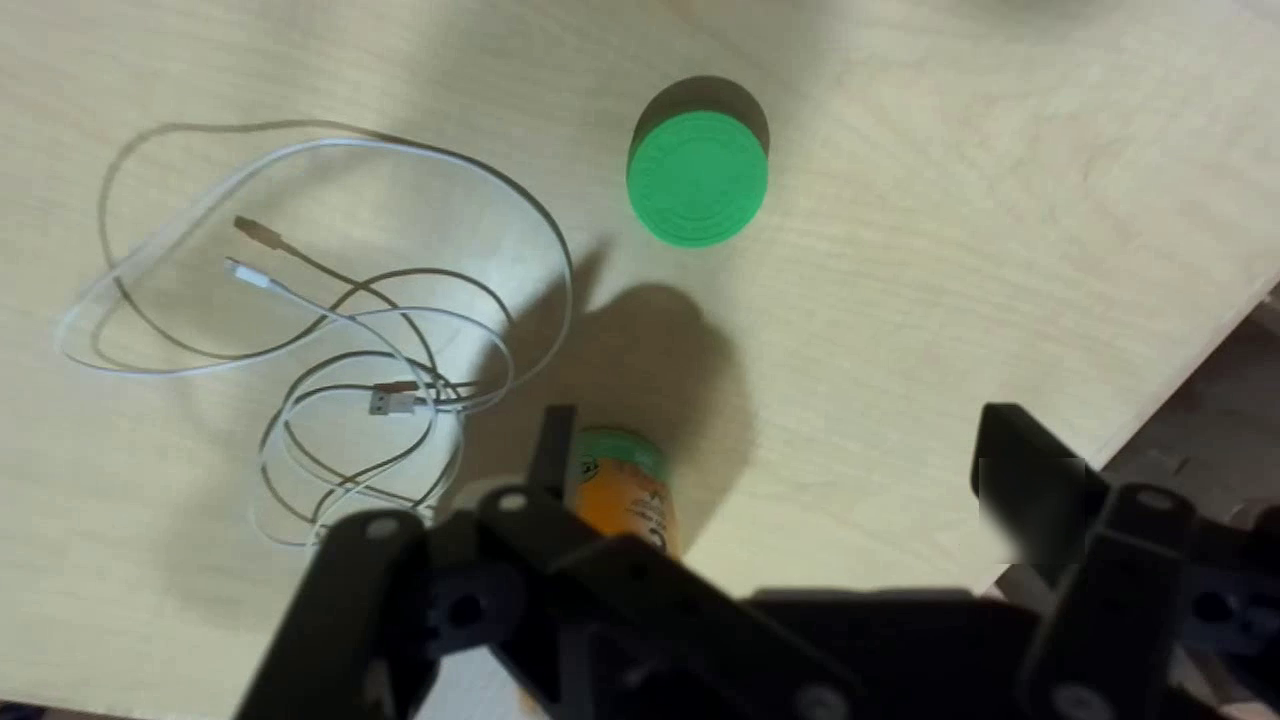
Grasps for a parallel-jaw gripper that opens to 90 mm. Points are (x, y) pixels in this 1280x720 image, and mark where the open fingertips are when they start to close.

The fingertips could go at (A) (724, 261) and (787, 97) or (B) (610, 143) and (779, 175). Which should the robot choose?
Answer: B

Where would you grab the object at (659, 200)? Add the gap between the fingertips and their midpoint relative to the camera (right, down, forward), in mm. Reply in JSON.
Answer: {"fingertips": [[614, 207], [779, 128]], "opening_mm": 90, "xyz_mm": [25, -96, 367]}

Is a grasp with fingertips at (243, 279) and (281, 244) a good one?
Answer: Yes

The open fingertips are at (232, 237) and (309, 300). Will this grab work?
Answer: No

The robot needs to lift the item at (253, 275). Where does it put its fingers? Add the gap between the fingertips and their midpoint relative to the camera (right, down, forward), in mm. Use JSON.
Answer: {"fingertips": [[250, 306], [326, 260]], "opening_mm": 51, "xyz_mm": [-185, -41, 381]}

